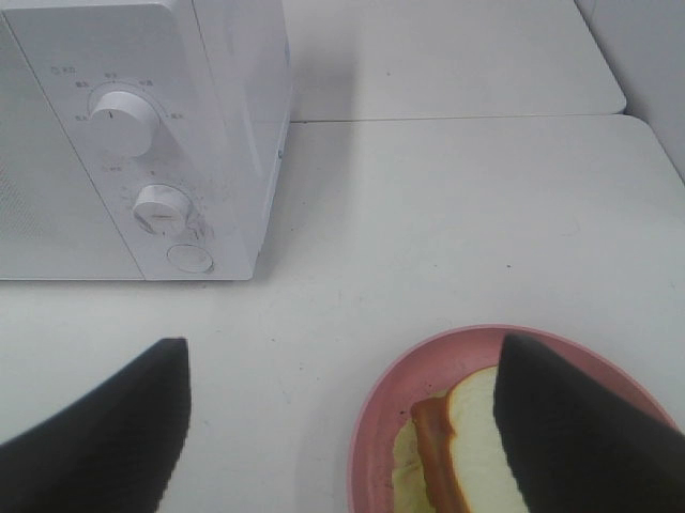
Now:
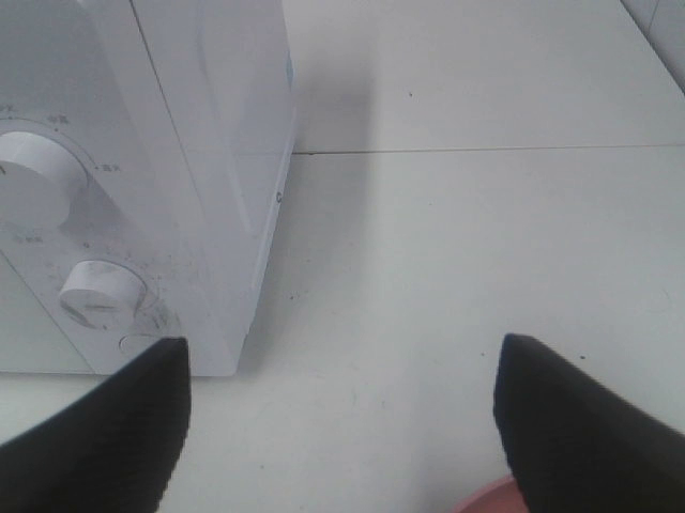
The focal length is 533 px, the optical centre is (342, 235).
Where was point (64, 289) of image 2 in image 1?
[137, 203]
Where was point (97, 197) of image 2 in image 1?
[165, 137]
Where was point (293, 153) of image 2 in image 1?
[290, 121]
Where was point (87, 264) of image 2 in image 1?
[152, 187]
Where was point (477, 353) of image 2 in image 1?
[431, 265]
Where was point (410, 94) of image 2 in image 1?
[387, 72]
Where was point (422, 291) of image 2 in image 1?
[392, 223]
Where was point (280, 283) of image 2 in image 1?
[282, 219]
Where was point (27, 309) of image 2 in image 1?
[103, 225]
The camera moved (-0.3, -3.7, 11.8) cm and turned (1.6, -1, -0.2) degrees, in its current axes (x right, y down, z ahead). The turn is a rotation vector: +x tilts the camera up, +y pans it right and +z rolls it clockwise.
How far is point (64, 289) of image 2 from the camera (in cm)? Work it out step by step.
Same point in image 1: (137, 203)
Lens distortion: small
Corrected for the turn = (137, 203) rotated by (-1.6, 1, 0.2) degrees = (148, 217)
Shift in x = 148 − 64 = 84 px
Pixels from centre = 148 − 342 = -194 px
Depth = (focal length × move right − pixels from centre × move ahead) ÷ shift = (533 × (-0.3) − (-194) × 11.8) ÷ 84 = (-159.9 − (-2289.2)) ÷ 84 = 2129.3 ÷ 84 = 25.3 cm
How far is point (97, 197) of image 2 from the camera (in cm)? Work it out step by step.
Same point in image 1: (165, 137)
Lens distortion: small
Corrected for the turn = (165, 137) rotated by (-1.6, 1, 0.2) degrees = (176, 152)
Shift in x = 176 − 97 = 79 px
Pixels from centre = 176 − 342 = -166 px
Depth = (focal length × move right − pixels from centre × move ahead) ÷ shift = (533 × (-0.3) − (-166) × 11.8) ÷ 79 = (-159.9 − (-1958.8)) ÷ 79 = 1798.9 ÷ 79 = 22.8 cm
